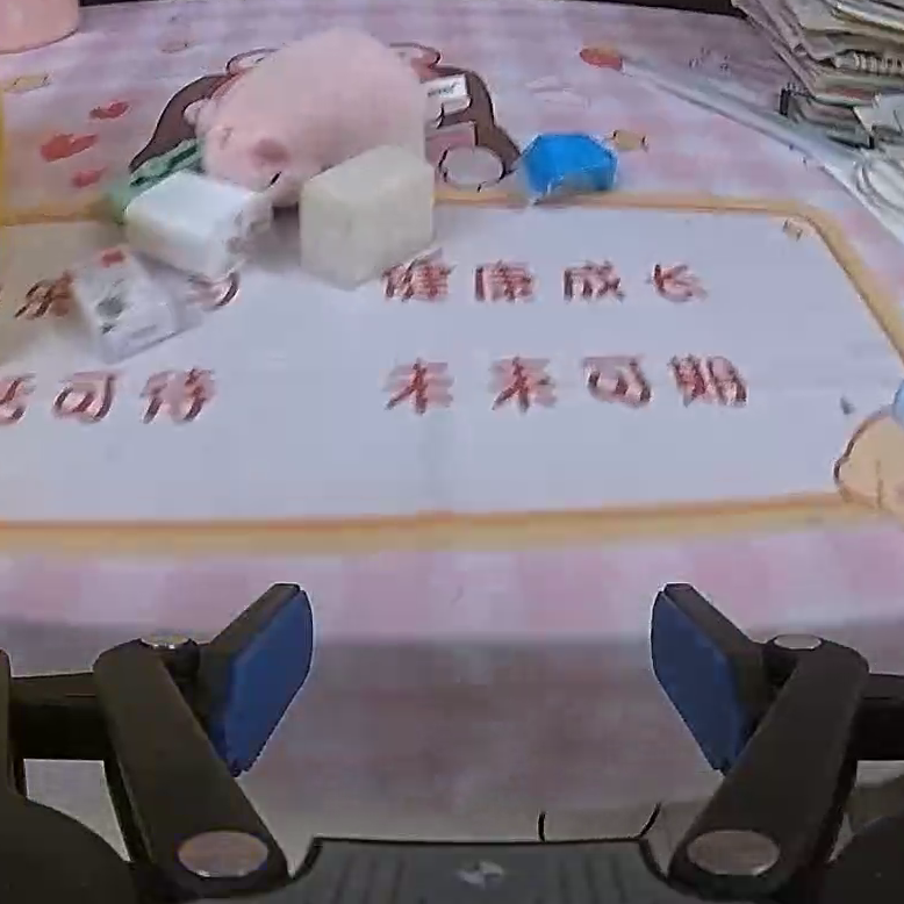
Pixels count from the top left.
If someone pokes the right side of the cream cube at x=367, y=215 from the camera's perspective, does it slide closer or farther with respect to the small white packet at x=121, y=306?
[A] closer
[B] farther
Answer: [A] closer
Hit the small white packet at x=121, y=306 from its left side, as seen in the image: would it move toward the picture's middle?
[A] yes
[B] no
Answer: [A] yes
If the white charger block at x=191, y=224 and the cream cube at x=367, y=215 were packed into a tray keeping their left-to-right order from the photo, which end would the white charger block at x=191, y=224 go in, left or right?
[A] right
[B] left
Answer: [B] left
